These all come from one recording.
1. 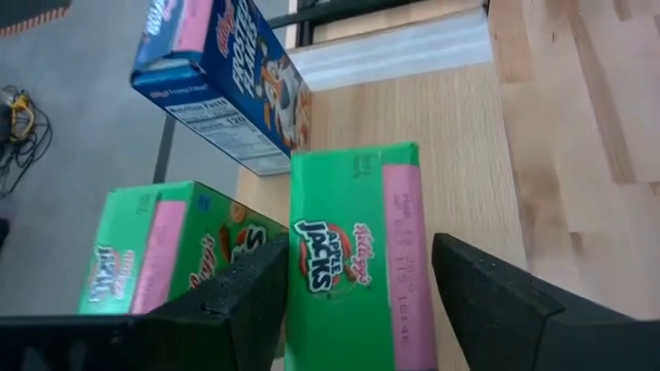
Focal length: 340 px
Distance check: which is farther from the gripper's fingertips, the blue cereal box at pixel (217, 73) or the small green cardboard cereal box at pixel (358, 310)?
The blue cereal box
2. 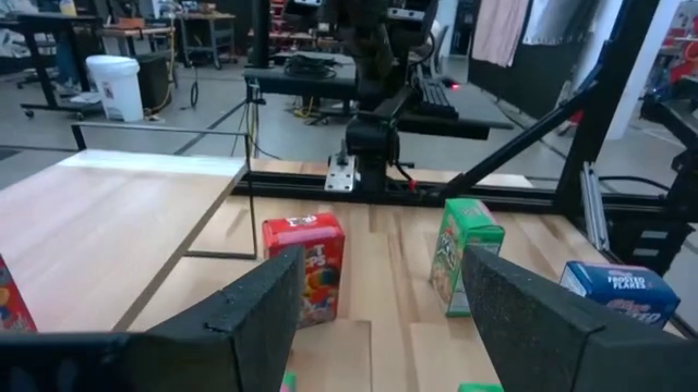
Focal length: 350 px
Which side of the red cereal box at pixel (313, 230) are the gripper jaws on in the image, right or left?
Right
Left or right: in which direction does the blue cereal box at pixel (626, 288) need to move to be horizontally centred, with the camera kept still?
Left
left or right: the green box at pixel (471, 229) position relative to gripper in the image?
Right
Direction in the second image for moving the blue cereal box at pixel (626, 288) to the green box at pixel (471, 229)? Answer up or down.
Up
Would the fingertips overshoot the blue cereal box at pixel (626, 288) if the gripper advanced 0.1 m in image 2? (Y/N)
N
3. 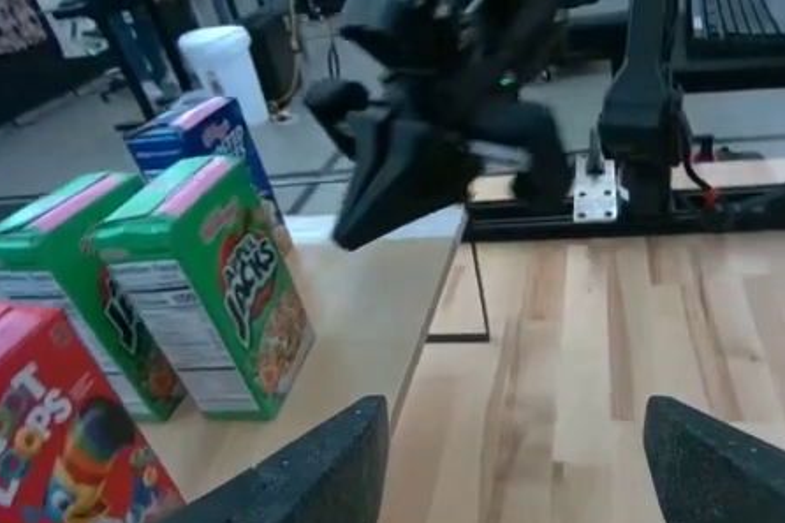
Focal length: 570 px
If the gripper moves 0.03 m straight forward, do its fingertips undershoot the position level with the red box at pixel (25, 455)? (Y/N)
Y
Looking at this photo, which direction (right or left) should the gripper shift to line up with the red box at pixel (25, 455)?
Left
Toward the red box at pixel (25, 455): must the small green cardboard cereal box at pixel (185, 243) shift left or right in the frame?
Left
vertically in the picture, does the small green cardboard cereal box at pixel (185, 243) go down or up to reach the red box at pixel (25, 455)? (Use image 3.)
Down
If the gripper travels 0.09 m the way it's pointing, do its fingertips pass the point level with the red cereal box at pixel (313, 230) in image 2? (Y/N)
N
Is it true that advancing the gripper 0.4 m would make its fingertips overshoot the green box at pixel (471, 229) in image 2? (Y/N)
Y
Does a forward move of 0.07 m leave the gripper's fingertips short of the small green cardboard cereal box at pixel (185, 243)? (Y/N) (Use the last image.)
Y
